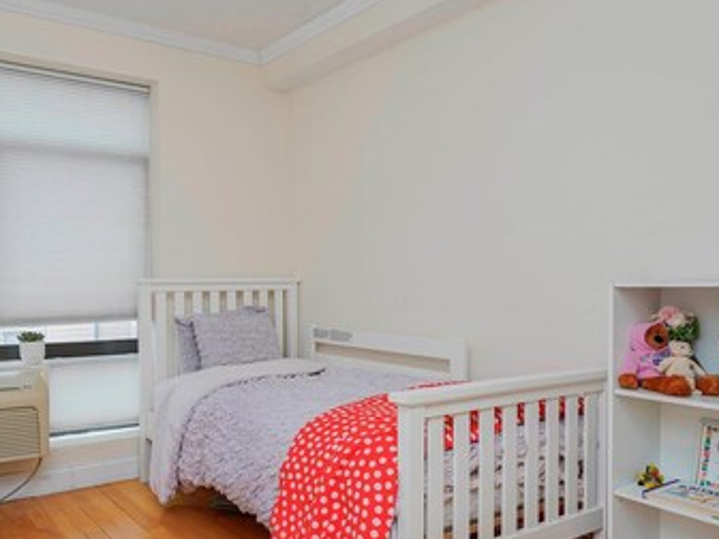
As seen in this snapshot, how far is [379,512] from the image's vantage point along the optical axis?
1730mm

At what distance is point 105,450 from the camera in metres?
3.21

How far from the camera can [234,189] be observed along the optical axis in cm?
376

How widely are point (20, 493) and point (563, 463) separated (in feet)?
8.04

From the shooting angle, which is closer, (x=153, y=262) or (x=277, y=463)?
(x=277, y=463)

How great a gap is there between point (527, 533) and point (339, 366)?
148 centimetres

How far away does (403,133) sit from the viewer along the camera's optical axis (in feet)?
10.8

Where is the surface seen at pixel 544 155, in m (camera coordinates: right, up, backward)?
(0.70, 0.44, -2.73)

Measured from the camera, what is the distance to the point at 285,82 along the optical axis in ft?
12.5

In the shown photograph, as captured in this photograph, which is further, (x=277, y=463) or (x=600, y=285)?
(x=600, y=285)

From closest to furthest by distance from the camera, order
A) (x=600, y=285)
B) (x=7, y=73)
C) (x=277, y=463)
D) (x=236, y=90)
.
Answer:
(x=277, y=463) → (x=600, y=285) → (x=7, y=73) → (x=236, y=90)

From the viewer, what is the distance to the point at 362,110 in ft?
11.5

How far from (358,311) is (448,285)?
2.01 ft

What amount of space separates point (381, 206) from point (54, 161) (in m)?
1.73

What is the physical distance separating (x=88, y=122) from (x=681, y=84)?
2.67m

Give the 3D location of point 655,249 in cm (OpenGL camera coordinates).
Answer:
(97, 6, -242)

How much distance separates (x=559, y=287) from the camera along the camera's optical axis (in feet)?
8.74

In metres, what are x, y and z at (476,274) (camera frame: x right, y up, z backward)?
(0.48, -0.03, -2.94)

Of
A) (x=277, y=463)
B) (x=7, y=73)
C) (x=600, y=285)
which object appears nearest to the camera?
(x=277, y=463)

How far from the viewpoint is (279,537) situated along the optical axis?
6.41 ft

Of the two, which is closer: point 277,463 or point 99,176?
point 277,463

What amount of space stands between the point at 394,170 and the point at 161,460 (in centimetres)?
181

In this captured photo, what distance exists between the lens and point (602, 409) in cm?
244
